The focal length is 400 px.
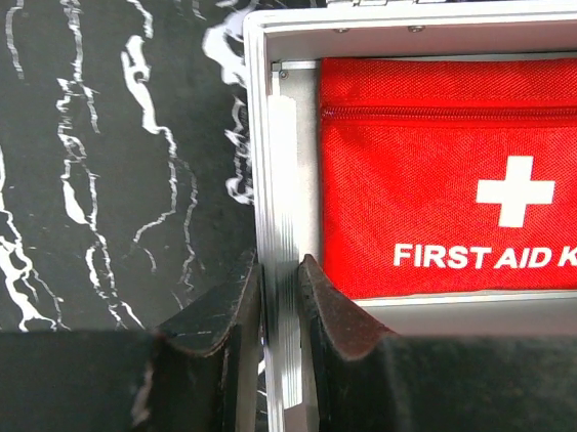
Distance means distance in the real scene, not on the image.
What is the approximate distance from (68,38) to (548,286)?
29.9 centimetres

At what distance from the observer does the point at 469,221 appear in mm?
210

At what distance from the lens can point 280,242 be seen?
0.448 ft

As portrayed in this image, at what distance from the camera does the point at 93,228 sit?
9.59 inches

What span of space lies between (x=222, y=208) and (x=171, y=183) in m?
0.033

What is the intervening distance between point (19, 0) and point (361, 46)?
0.602 ft

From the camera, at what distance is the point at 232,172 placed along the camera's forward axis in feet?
0.771

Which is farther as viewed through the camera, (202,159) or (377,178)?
(202,159)

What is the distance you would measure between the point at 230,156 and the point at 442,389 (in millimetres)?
212

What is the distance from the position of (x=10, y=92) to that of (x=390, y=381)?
0.262m

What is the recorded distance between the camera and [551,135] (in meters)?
0.196

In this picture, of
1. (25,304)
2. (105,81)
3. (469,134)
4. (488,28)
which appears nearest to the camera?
(488,28)

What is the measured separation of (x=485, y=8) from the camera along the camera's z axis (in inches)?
4.31

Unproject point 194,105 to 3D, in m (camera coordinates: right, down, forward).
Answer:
(-0.053, -0.062, 0.224)

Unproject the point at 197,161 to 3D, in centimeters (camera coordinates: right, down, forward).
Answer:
(-5.3, -3.2, 23.3)

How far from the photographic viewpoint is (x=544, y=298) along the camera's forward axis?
237 millimetres

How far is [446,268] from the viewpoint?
22.0 centimetres

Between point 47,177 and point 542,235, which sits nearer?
point 542,235

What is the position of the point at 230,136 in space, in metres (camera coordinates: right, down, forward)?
(-0.033, -0.045, 0.229)

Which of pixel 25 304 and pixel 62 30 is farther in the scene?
pixel 25 304

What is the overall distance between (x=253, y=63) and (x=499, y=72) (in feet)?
0.455

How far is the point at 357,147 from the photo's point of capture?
0.201 m

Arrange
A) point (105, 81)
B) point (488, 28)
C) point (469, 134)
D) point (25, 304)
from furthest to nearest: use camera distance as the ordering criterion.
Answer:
point (25, 304)
point (105, 81)
point (469, 134)
point (488, 28)
